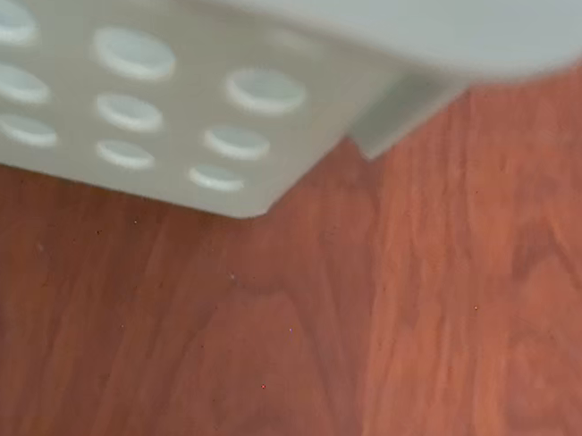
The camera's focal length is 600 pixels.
distance camera the spot at (535, 126)

0.150 metres

Depth reading at the spot at (102, 61)?

0.069 metres

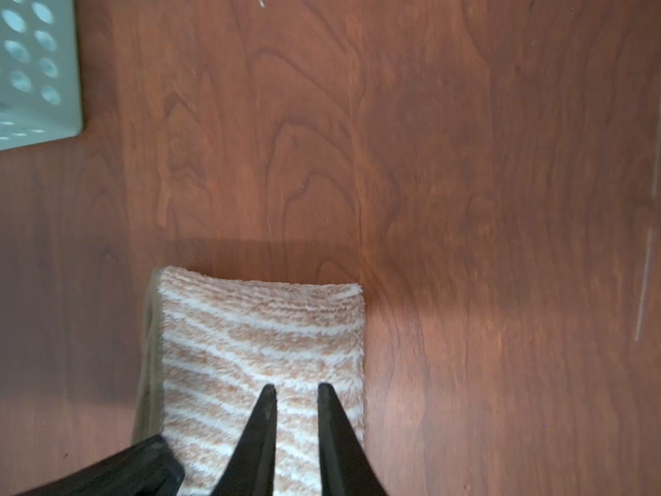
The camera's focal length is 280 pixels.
distance camera the spot at (269, 287)

0.144 metres

Depth reading at the spot at (216, 48)?

0.158 metres

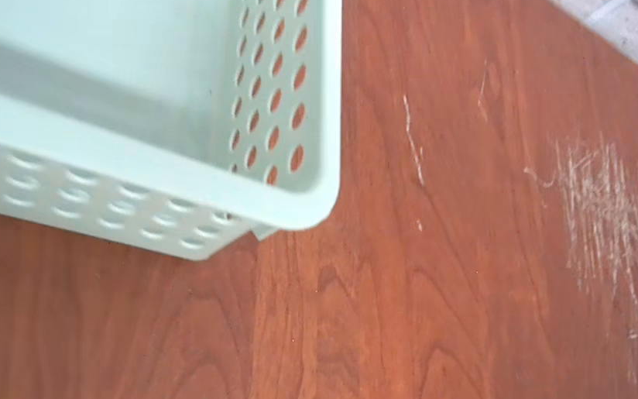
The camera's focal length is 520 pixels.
distance camera the spot at (443, 390)

0.266 metres

Depth reading at the spot at (416, 85)?

0.334 metres

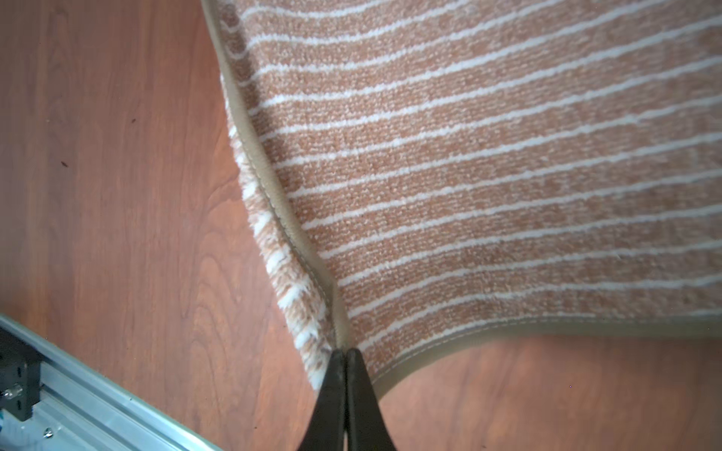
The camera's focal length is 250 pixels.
distance camera the spot at (83, 264)

0.223 metres

Depth reading at the spot at (524, 314)?

0.123 metres

